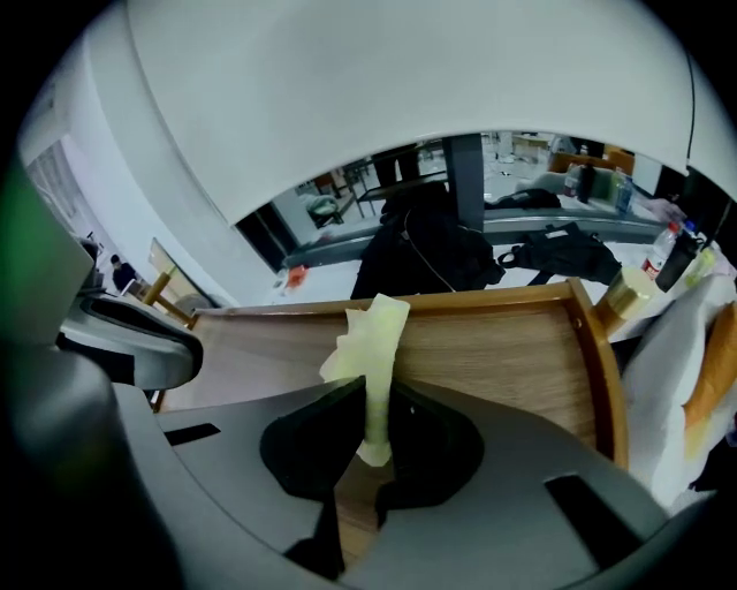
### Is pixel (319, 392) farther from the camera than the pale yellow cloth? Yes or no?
no

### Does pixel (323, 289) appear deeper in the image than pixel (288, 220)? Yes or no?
no

